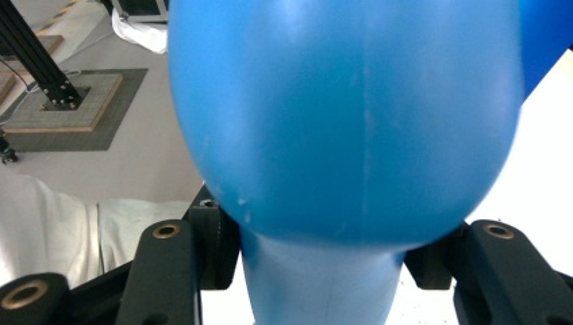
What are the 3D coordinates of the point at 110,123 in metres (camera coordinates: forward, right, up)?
(1.342, -0.808, 0.175)

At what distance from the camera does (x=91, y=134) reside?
129.7 cm

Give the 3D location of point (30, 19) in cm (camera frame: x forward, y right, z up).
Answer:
(206.1, -180.1, 100.2)

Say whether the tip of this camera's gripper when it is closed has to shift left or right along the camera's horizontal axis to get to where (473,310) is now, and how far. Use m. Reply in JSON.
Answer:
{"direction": "right", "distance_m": 0.032}

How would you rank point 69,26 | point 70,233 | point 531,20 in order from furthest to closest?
point 69,26
point 70,233
point 531,20

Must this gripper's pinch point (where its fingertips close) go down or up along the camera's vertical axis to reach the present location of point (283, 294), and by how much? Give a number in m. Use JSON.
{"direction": "down", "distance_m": 0.028}

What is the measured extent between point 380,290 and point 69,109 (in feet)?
5.527

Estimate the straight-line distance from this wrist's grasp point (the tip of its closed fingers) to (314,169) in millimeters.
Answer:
67

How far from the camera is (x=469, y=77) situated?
0.141ft

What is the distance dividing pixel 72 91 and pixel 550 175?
172.3 centimetres

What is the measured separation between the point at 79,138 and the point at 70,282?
1.171m

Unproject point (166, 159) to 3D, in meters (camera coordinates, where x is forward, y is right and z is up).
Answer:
(1.207, -0.491, 0.012)

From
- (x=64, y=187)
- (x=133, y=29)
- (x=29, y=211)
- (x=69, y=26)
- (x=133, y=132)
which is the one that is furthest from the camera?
(x=69, y=26)

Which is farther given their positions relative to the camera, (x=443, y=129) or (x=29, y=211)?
(x=29, y=211)

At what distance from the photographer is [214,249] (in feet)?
0.241

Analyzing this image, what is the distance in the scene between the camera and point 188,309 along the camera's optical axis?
47 millimetres

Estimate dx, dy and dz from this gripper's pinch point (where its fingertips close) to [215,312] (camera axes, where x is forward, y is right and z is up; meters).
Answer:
(0.126, -0.066, -0.116)

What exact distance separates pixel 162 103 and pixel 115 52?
645mm

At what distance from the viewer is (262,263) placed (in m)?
0.072

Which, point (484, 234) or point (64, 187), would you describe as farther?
point (64, 187)

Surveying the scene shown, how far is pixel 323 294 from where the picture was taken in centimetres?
7.1

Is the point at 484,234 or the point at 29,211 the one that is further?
the point at 29,211

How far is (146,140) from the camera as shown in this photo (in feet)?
4.184

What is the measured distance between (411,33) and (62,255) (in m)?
0.460

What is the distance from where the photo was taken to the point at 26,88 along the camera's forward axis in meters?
1.486

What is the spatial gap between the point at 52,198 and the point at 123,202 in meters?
0.091

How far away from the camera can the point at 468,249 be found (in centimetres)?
6.7
